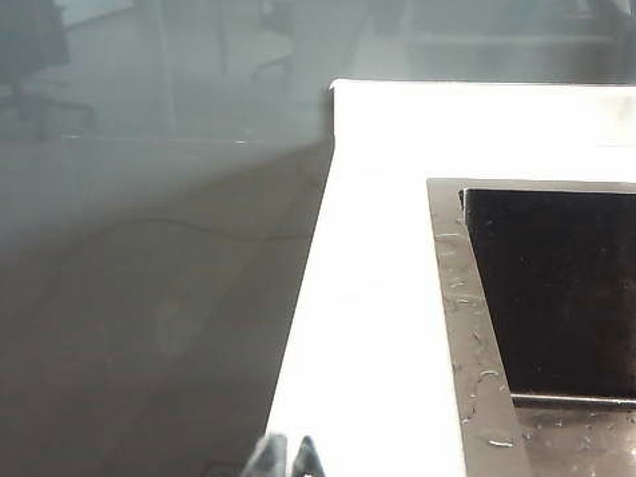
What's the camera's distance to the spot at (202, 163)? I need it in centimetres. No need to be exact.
65 cm
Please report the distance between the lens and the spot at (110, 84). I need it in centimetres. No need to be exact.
62 cm
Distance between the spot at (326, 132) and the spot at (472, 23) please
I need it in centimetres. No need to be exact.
18 cm
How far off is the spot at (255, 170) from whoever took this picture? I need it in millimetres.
651 mm
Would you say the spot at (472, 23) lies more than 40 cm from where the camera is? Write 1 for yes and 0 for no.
1
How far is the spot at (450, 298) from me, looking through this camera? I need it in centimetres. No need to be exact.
34 cm
